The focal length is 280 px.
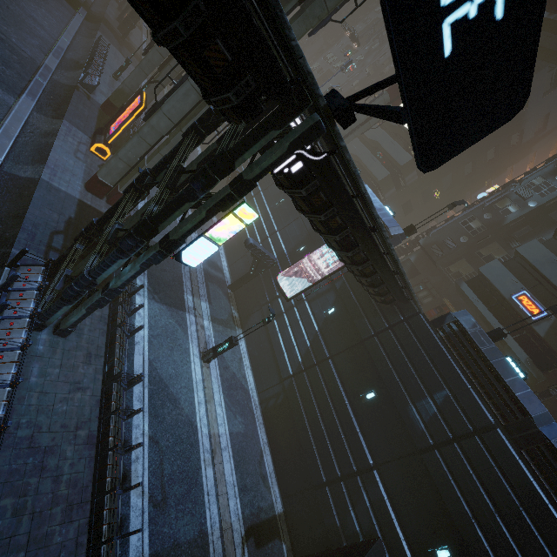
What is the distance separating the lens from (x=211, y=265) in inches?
942

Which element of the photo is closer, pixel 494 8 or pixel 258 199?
pixel 494 8

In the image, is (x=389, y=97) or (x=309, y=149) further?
(x=389, y=97)

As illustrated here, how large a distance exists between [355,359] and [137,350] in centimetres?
1204

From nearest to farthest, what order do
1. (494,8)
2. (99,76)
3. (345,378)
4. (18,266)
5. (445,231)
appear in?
(494,8)
(18,266)
(345,378)
(99,76)
(445,231)

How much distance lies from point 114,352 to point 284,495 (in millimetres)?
12680

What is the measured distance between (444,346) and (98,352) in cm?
1676

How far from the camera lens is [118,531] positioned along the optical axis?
912cm

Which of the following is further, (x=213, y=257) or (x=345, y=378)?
(x=213, y=257)

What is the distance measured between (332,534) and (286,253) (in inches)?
691

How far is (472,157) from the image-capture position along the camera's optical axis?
36281 millimetres

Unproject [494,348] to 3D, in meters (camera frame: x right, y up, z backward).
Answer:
(10.99, -3.56, -14.16)

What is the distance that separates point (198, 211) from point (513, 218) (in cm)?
2899

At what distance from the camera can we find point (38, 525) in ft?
25.5

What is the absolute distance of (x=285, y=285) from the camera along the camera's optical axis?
21734 millimetres

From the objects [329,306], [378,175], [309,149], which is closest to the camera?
[309,149]

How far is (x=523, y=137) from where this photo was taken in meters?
36.2

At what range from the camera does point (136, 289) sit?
46.8 feet

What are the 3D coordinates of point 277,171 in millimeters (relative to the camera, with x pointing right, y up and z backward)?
(-38, 3106, -8047)

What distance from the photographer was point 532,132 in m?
35.9

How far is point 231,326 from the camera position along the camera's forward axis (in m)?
21.4

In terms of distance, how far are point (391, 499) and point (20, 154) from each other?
1027 inches

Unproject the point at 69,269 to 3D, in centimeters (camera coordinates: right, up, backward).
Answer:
(-774, 34, -1030)
